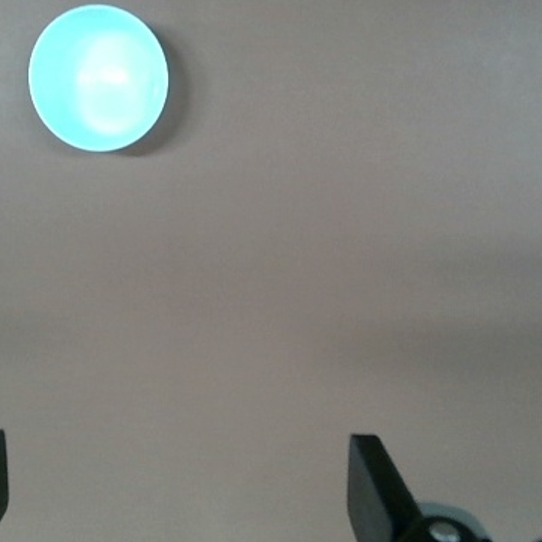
move needed by the fingertips to reach the light blue bowl seen at (98,78), gripper frame
(A) 9.7 centimeters to the left, 15.8 centimeters down and 38.4 centimeters forward (B) 9.7 centimeters to the right, 15.8 centimeters down and 38.4 centimeters forward (C) 9.7 centimeters to the left, 15.8 centimeters up and 38.4 centimeters forward (D) 9.7 centimeters to the right, 15.8 centimeters up and 38.4 centimeters forward

(C) 9.7 centimeters to the left, 15.8 centimeters up and 38.4 centimeters forward

